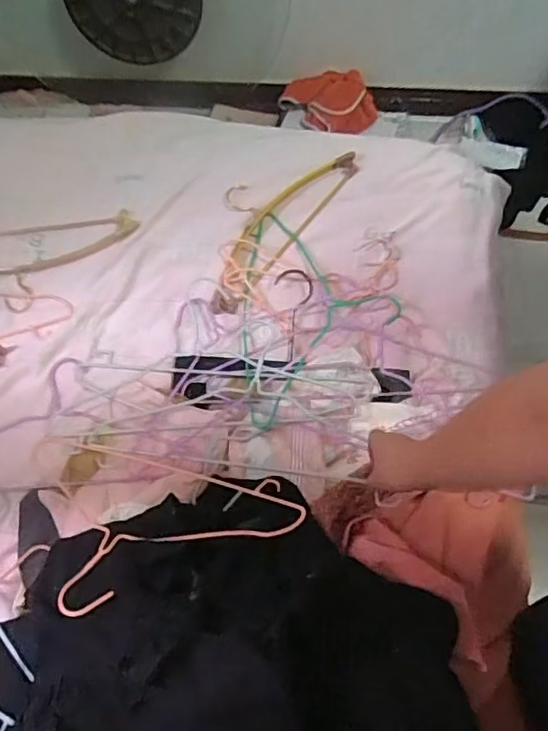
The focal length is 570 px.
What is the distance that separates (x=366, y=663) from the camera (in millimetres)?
586

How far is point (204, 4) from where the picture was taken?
1.177 m

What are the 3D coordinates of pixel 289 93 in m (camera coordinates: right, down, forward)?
(0.041, -0.705, 1.448)

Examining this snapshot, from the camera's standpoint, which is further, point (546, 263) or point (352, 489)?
point (546, 263)

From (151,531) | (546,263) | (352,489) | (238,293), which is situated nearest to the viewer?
(151,531)

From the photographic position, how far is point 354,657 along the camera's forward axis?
58.4cm

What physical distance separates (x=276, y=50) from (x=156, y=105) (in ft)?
1.256

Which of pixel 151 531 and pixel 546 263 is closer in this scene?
pixel 151 531

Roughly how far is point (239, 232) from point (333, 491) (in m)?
0.438

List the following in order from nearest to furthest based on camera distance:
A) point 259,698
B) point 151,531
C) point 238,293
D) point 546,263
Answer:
point 259,698
point 151,531
point 238,293
point 546,263

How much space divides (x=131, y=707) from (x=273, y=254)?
2.056 feet

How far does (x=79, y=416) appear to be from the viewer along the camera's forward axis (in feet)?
2.638

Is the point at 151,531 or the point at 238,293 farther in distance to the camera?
the point at 238,293

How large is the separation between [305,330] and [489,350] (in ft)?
0.906

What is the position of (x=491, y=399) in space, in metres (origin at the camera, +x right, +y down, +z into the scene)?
(0.171, 0.026, 0.462)

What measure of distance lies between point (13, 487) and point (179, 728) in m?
0.382

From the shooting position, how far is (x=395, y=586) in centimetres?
62.7

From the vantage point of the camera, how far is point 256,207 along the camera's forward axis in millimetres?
930

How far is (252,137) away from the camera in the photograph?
38.39 inches

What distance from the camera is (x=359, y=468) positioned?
2.494 ft

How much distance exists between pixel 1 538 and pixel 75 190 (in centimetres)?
54.6

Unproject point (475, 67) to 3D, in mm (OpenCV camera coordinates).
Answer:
(483, -716, 1359)

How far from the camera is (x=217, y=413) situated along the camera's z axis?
80.2 centimetres
